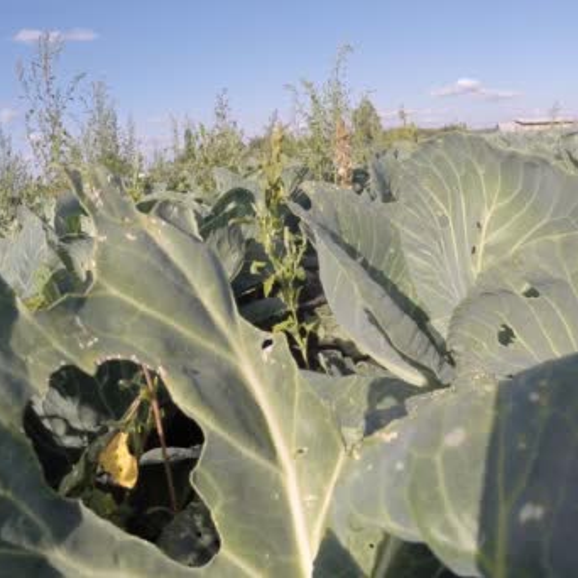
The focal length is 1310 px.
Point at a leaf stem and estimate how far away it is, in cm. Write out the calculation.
Position in the image: (161, 436)
Edges: (144, 367), (176, 512)
Size in pixels = √((176 − 144)² + (512 − 367)²) = 148 px
Physical size ≈ 13.4 cm
Distance = focal length × physical size ÷ size in pixels = 1310 × 13.4 ÷ 148 = 118.6 cm
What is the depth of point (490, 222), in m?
1.325
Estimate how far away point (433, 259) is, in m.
1.382
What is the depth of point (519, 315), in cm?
120.4
